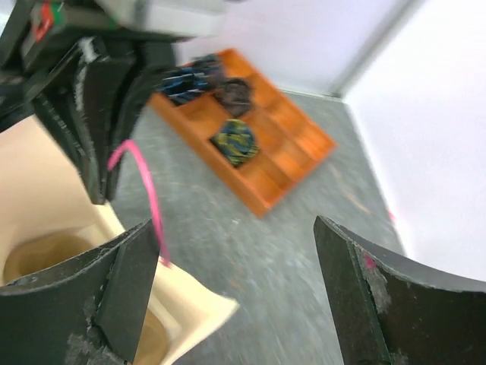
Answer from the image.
Q: How far forward until the jaws are level with the pink handle at (115, 156), in millimetres? Just the number.
A: 56
Q: Lateral shift needed to align the end effector with the pink handle at (115, 156), in millimetres?
A: 78 left
